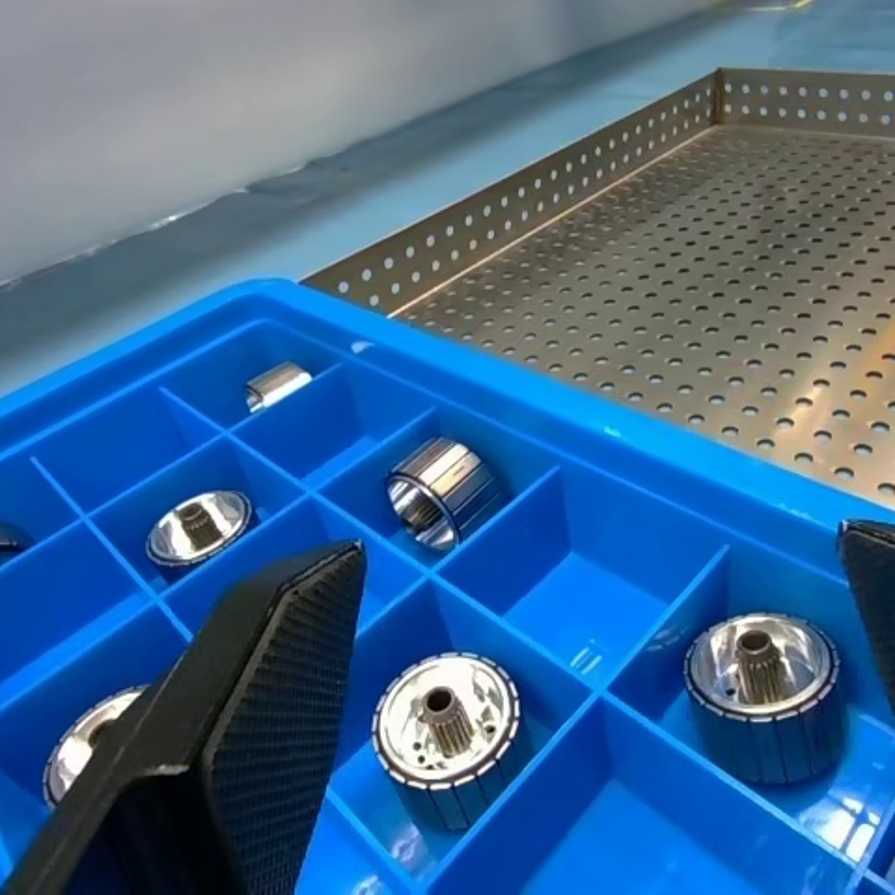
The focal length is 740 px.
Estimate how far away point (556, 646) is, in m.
0.204
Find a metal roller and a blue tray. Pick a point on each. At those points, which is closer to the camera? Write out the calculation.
Metal roller: pixel (759, 672), depth ≈ 16.1 cm
Blue tray: pixel (638, 532), depth ≈ 20.1 cm
Comparison: 16.1 < 20.1
Closer: metal roller
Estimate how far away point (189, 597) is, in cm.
19.8
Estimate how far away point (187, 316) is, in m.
0.295
